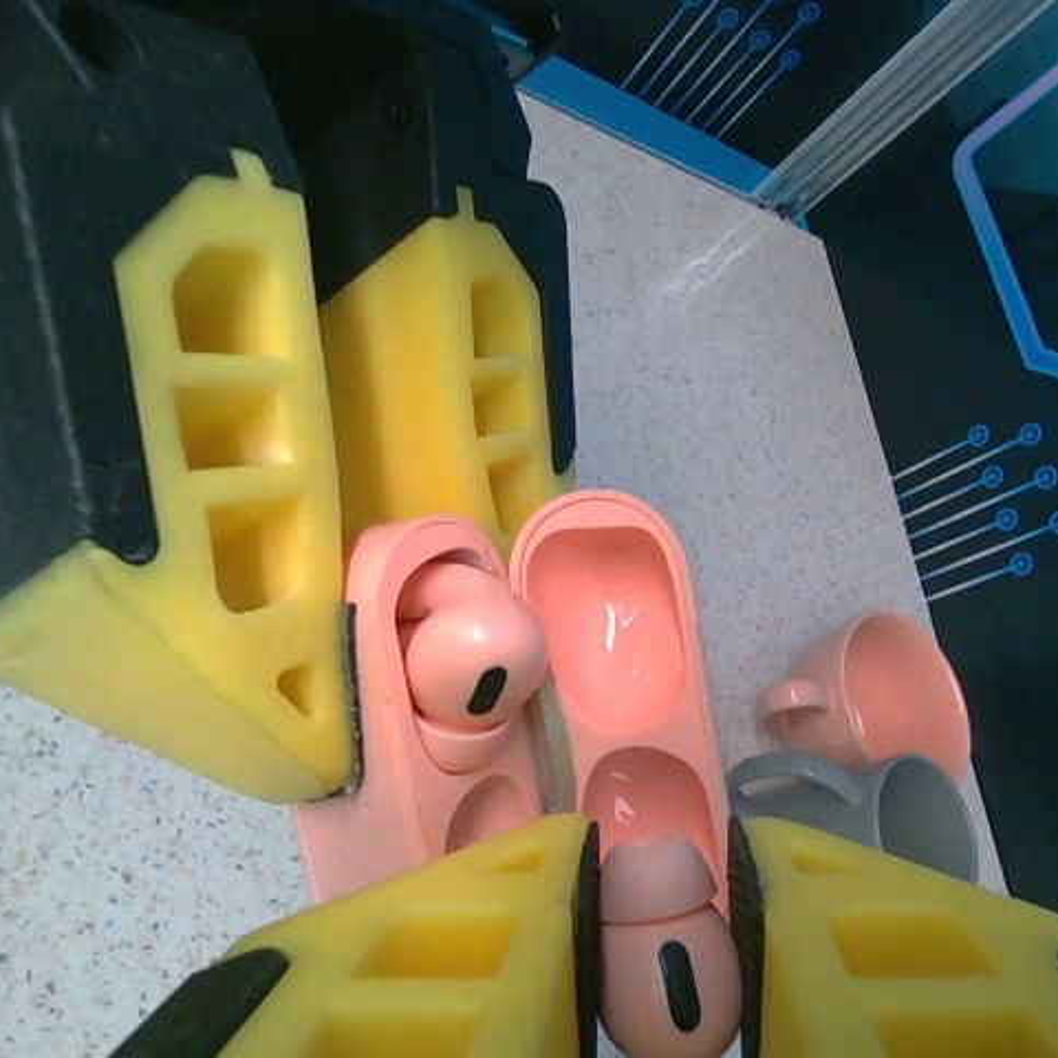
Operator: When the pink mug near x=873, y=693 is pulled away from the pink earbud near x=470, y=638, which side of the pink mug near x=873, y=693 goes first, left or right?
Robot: right
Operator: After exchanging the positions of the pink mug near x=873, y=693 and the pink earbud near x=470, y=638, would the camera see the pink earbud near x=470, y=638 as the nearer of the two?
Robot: no
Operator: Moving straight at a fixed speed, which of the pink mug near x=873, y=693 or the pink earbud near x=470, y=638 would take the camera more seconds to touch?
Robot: the pink mug
